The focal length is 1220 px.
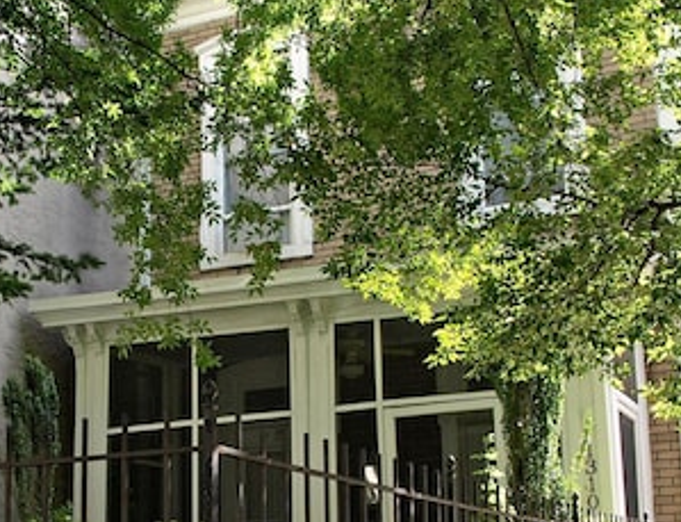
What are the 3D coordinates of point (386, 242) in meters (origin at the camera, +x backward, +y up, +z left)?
(-7.76, 0.11, -0.28)

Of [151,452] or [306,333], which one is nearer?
[151,452]

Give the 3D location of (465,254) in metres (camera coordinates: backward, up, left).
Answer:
(-7.92, 0.04, -0.79)

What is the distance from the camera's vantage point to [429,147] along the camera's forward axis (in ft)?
23.7

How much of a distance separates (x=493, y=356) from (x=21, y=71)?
3.61m

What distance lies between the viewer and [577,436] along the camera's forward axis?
11.2 m

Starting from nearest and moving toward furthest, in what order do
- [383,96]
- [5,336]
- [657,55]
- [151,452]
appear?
[151,452] → [383,96] → [657,55] → [5,336]

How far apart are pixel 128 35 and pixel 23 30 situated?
0.72m

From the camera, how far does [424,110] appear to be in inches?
275

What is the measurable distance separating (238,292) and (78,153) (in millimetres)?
5351

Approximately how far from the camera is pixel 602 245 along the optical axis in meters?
7.52

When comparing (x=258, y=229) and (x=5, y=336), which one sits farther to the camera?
(x=5, y=336)

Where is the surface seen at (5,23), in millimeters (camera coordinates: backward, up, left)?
(-7504, 1463, 2069)

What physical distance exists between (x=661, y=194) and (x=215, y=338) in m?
6.48

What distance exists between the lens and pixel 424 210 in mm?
7755

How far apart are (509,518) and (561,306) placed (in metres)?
2.43

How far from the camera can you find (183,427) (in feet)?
41.9

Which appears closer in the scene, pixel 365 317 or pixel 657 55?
pixel 657 55

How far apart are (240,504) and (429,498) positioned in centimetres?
126

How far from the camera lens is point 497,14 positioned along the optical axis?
6927 millimetres

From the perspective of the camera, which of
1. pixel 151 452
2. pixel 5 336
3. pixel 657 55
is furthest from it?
pixel 5 336

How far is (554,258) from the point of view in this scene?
24.8 ft

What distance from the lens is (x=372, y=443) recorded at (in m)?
12.5
